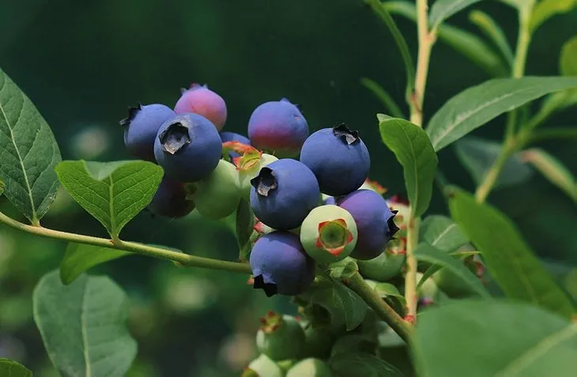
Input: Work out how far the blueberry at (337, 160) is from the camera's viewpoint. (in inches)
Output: 10.0 in.
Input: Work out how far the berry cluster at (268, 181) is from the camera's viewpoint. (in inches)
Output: 9.7 in.
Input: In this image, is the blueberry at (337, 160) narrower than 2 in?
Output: Yes.
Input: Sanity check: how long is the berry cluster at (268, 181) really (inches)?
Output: 2.6 in.
